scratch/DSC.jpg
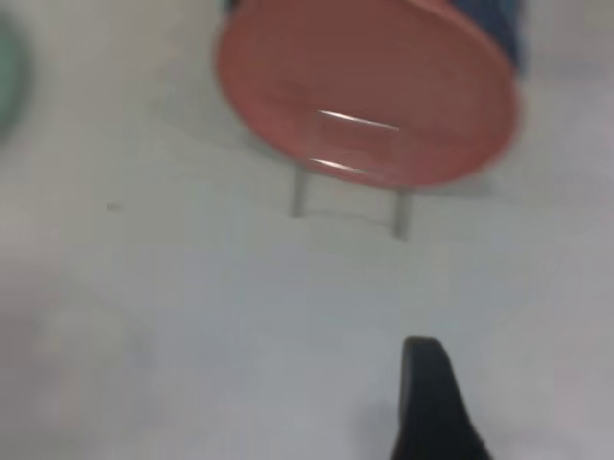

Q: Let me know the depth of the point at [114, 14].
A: Approx. 54 cm
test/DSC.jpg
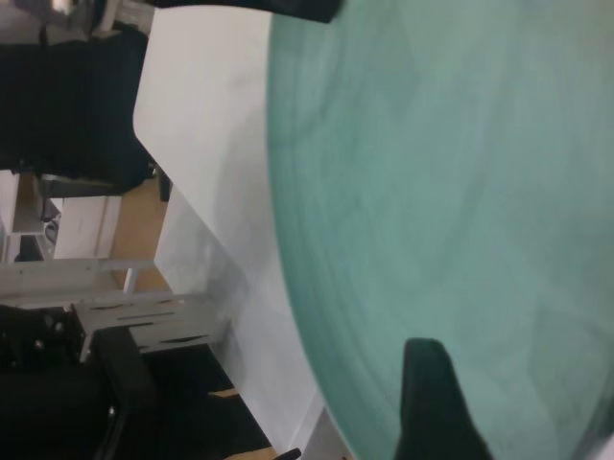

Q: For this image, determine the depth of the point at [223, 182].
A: Approx. 59 cm
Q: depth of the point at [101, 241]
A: Approx. 238 cm
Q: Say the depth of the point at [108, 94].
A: Approx. 138 cm
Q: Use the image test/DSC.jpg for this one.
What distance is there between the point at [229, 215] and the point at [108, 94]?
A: Approx. 94 cm
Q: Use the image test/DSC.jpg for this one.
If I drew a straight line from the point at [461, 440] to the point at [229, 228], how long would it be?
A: Approx. 51 cm
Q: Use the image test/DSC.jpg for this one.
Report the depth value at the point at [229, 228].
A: Approx. 58 cm
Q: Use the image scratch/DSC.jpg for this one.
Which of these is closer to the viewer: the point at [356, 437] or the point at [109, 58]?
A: The point at [356, 437]
